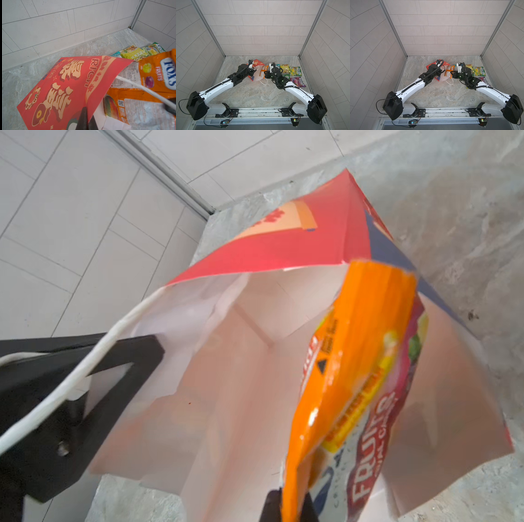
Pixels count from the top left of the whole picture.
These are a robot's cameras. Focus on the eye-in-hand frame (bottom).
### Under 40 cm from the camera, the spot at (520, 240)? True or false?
true

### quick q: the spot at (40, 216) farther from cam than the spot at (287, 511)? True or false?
true

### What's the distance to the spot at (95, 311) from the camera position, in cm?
67.9

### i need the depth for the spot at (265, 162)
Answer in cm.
61.5

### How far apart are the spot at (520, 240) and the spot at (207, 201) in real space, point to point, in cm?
67.8

